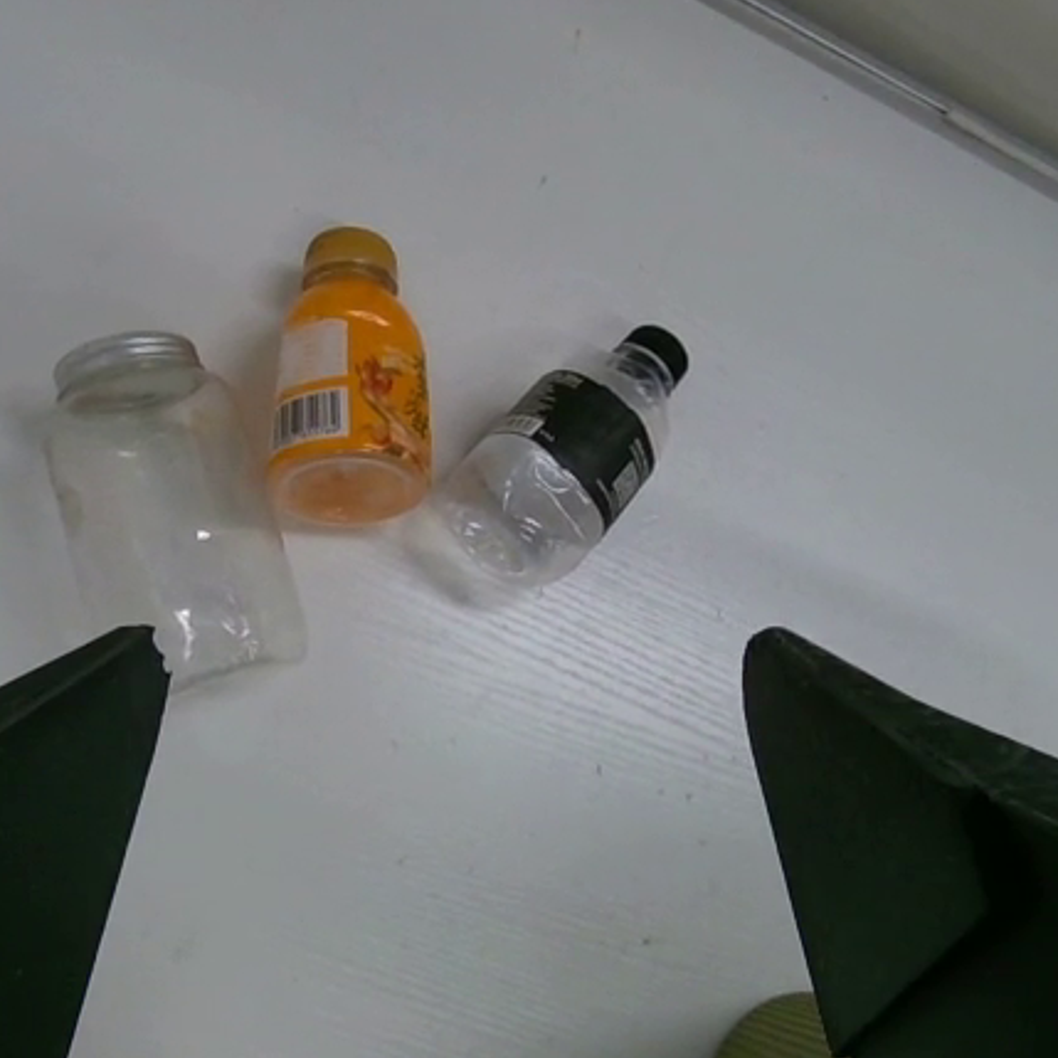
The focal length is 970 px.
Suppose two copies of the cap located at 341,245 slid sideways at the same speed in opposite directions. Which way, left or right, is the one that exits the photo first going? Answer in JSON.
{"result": "left"}

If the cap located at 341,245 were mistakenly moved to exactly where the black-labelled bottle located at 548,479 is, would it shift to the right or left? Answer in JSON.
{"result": "right"}

